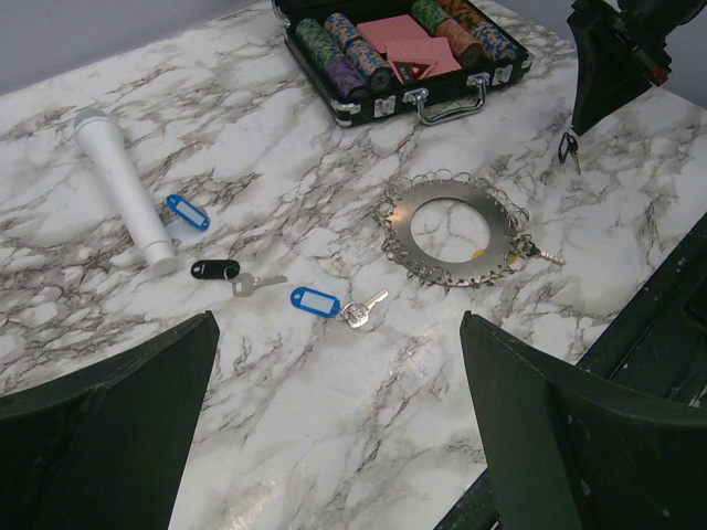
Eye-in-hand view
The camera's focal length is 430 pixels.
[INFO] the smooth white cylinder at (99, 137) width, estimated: 3.4 centimeters.
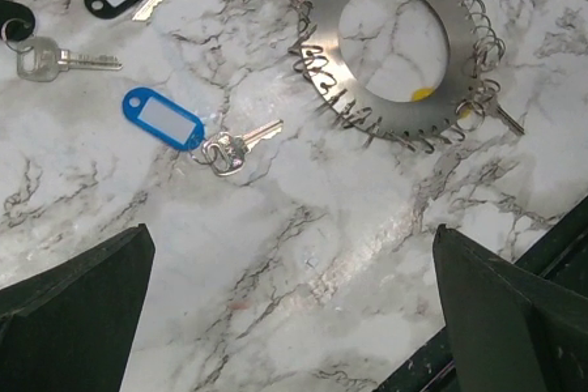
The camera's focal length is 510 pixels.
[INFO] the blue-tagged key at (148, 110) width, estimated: 2.2 centimeters.
